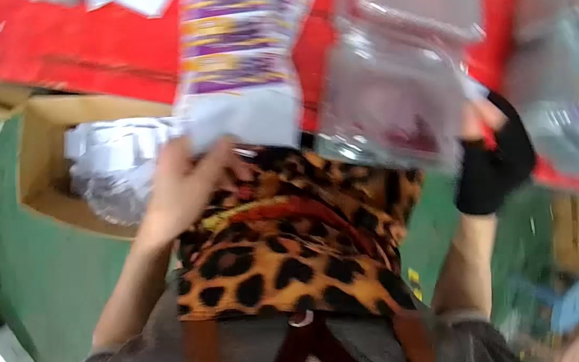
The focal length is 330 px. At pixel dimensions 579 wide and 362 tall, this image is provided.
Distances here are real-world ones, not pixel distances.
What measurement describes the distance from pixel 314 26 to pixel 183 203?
288 mm

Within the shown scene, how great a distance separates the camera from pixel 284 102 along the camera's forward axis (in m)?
0.311

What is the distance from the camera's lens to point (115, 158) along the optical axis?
122.0 centimetres

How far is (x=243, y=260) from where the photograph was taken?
29.8 cm

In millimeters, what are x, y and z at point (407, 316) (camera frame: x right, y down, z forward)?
(97, 115, 242)

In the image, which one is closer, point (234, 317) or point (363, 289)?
point (234, 317)

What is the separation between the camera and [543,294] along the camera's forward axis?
158.3 cm

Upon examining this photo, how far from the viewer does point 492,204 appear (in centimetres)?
28.3

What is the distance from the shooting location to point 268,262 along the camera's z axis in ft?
0.953

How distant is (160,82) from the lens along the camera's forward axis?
0.396 metres

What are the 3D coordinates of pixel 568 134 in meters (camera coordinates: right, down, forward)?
(0.379, -0.053, 0.317)

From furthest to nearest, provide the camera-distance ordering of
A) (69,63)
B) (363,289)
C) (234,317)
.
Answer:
(69,63)
(363,289)
(234,317)

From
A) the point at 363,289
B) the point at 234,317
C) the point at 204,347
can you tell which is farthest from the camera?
the point at 363,289

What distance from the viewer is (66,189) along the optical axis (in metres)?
1.243

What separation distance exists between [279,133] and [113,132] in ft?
3.634

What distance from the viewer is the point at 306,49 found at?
16.01 inches

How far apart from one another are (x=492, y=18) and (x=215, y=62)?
1.503 feet

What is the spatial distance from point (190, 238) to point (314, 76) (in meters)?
0.329

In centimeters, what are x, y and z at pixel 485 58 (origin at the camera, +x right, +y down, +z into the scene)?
(31.9, -19.4, 43.2)

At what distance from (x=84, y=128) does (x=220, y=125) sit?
116.1 centimetres

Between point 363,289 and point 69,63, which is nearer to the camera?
point 363,289

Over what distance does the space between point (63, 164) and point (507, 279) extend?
2.470 meters

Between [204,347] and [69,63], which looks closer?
[204,347]
